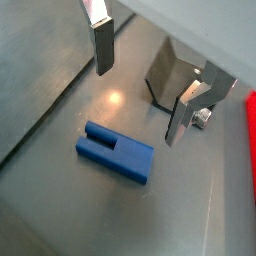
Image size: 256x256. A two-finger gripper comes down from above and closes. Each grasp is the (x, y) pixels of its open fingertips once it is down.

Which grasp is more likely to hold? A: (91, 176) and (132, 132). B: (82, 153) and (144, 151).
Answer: A

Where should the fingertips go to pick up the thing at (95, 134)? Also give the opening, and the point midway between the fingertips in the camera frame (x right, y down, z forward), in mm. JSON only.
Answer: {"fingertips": [[106, 178], [122, 131]], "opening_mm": 60, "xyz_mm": [-14, 25, 217]}

